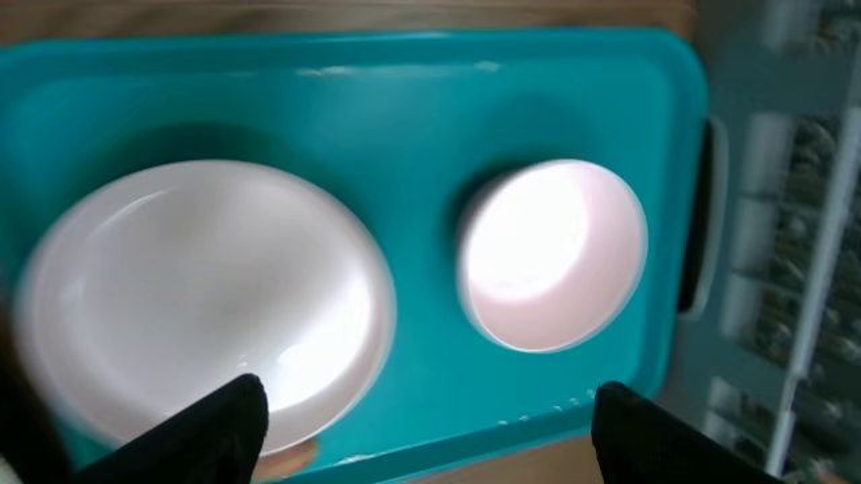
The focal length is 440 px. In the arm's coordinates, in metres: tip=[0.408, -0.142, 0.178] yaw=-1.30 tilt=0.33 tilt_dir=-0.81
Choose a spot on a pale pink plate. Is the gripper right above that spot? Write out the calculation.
Pale pink plate: pixel (202, 303)
Going straight down, the gripper lands at: (346, 219)
Error right in the picture: about -0.082 m
Error up in the picture: about -0.046 m
Picture right, in the arm's axes = (cos(yaw), sin(yaw)) = (cos(-1.30), sin(-1.30)) = (0.267, -0.964)
Picture up, in the arm's axes = (-sin(yaw), cos(yaw)) = (0.964, 0.267)
Move = error right * picture right + error up * picture up = -0.082 * (0.267, -0.964) + (-0.046) * (0.964, 0.267) = (-0.066, 0.067) m
Goal = tip + move = (0.408, -0.142) + (-0.066, 0.067) = (0.342, -0.075) m
Length of the move = sqrt((-0.066)^2 + 0.067^2) = 0.094 m
Lined up (within 0.02 m)? 0.094 >= 0.02, so no
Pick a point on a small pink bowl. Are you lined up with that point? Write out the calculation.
Small pink bowl: pixel (552, 256)
Going straight down, the gripper lands at: (346, 219)
Error right in the picture: about 0.142 m
Error up in the picture: about -0.038 m
Picture right, in the arm's axes = (cos(yaw), sin(yaw)) = (cos(-1.30), sin(-1.30)) = (0.267, -0.964)
Picture up, in the arm's axes = (-sin(yaw), cos(yaw)) = (0.964, 0.267)
Move = error right * picture right + error up * picture up = 0.142 * (0.267, -0.964) + (-0.038) * (0.964, 0.267) = (0.001, -0.147) m
Goal = tip + move = (0.408, -0.142) + (0.001, -0.147) = (0.409, -0.289) m
Length of the move = sqrt(0.001^2 + (-0.147)^2) = 0.147 m
Lined up (within 0.02 m)? 0.147 >= 0.02, so no
